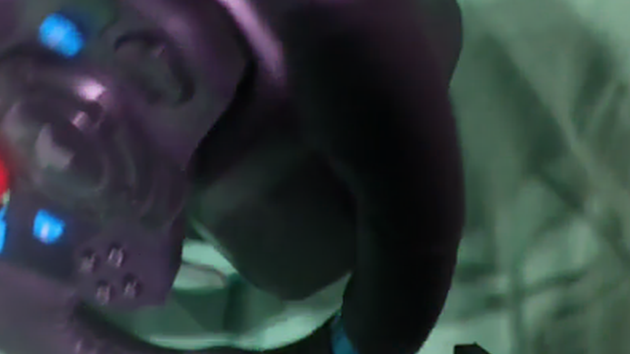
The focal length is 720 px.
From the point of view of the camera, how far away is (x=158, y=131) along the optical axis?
0.730 ft

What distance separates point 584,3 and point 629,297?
197 millimetres

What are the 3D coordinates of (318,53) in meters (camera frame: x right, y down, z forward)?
(0.001, -0.027, 0.161)

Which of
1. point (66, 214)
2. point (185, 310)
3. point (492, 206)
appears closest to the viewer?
point (66, 214)

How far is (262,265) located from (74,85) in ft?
0.480

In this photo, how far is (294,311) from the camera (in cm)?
43.7

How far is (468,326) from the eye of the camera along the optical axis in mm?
478

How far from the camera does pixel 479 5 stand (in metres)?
0.450

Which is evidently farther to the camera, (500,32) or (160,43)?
(500,32)

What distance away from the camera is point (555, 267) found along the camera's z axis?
0.490 meters

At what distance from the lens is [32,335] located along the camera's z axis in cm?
31.0

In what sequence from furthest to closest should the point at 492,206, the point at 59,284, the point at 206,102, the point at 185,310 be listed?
the point at 492,206, the point at 185,310, the point at 59,284, the point at 206,102

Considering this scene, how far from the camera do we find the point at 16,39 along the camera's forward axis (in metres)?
0.209

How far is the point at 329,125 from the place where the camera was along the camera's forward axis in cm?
17.4

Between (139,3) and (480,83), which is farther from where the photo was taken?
(480,83)

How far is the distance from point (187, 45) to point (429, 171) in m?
0.072

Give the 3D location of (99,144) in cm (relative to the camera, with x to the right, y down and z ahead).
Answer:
(-6.9, -1.1, 22.6)

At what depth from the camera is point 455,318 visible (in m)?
0.475

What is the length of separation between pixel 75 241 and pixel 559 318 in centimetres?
34.5

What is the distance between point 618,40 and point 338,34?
368 millimetres

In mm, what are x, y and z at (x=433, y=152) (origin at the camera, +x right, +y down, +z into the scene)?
(29, -6, 182)

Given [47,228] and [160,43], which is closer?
[160,43]

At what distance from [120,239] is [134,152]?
0.153 feet
